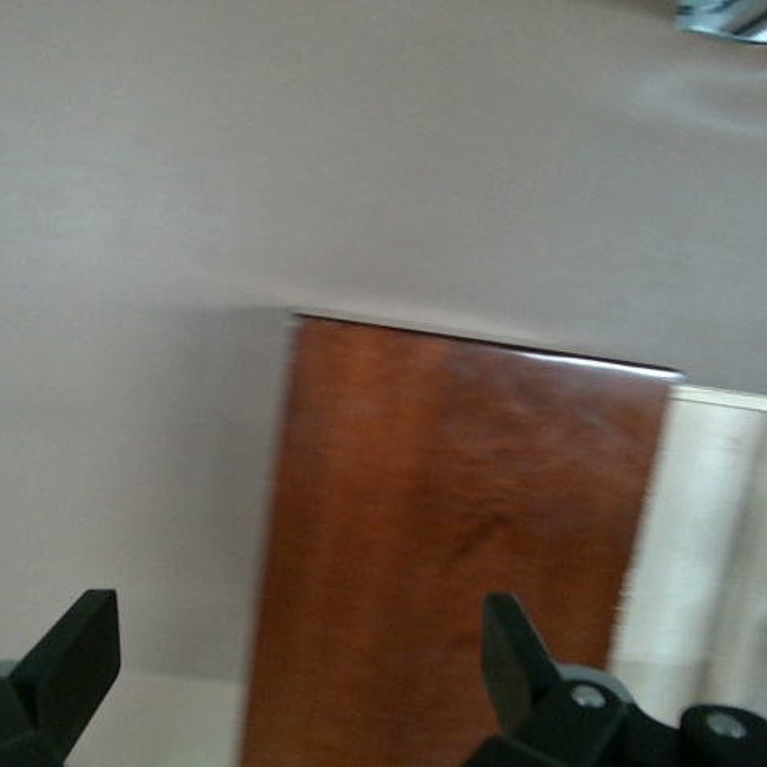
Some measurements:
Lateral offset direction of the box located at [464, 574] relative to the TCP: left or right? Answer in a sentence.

It's right for the box located at [464, 574].

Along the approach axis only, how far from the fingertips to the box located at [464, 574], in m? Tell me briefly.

Approx. 0.255 m.

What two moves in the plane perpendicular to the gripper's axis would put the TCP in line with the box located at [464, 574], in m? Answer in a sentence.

The gripper should go 0.096 m to the right and 0.087 m down.

